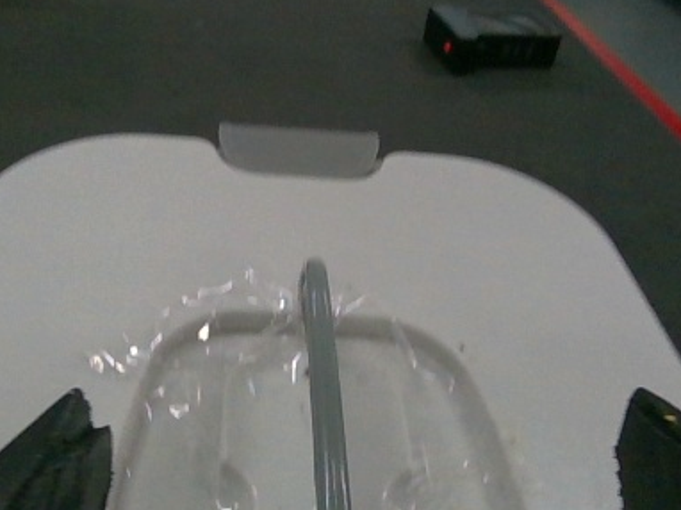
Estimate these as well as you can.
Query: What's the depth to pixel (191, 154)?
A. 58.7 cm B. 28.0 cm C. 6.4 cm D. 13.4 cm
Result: B.
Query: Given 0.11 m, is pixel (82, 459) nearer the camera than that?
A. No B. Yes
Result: B.
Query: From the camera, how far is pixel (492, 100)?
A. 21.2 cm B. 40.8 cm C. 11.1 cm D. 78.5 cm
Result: D.
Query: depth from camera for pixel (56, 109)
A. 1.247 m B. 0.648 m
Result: B.
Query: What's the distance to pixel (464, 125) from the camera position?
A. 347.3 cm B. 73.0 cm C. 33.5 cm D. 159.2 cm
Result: B.
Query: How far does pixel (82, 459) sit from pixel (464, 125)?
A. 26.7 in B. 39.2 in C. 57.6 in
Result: A.
